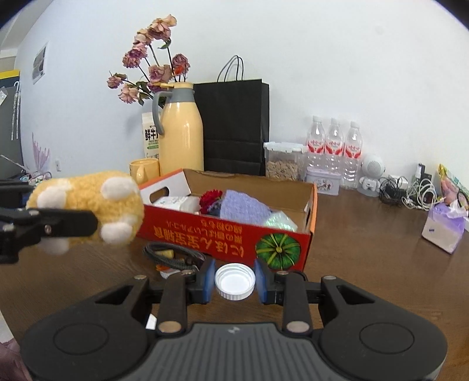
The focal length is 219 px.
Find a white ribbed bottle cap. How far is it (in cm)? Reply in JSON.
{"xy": [235, 281], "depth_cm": 12.2}
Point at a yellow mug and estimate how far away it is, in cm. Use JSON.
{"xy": [145, 170], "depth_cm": 59.5}
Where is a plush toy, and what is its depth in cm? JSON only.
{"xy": [88, 205], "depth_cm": 11.8}
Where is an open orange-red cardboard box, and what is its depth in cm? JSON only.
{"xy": [223, 237], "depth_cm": 29.5}
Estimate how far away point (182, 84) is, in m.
0.539
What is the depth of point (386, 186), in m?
0.595
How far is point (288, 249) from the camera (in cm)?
26.7
